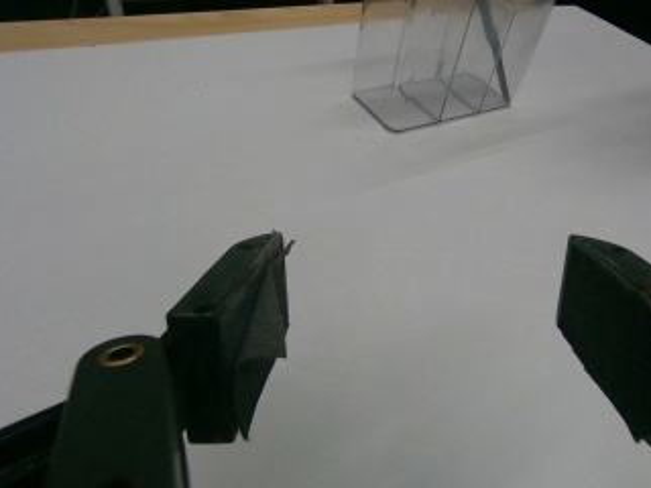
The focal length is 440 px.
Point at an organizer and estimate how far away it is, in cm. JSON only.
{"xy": [442, 62], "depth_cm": 28.7}
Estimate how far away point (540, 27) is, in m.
0.318
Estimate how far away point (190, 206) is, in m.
0.233
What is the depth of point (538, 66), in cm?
44.2
